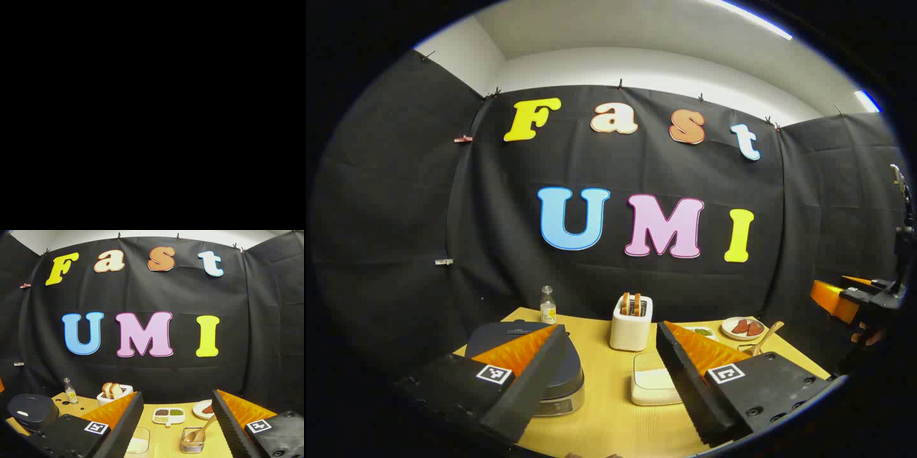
**How far away does the wooden spoon seen at 204,428 sit from the point where this was shot (cm)? Round it.**
About 35 centimetres.

**How far away does the point at 285,303 sit from the point where this was shot (cm)? Round it.**
About 62 centimetres.

**How far away does the point at 179,276 sit from the point where this was shot (cm)? Round it.**
About 89 centimetres.

**How far away does the plate seen at 202,406 sit from the point where this was shot (cm)? Round it.**
About 68 centimetres.

**How far away does the point at 153,423 sit from the point where this was shot (cm)? Round it.**
About 59 centimetres.

**How far away does the point at 176,330 sit from the point where this was shot (cm)? Round it.**
About 89 centimetres.

**What depth would a depth sensor at the camera report for the point at 254,362 (cm)? Round it.**
About 86 centimetres.

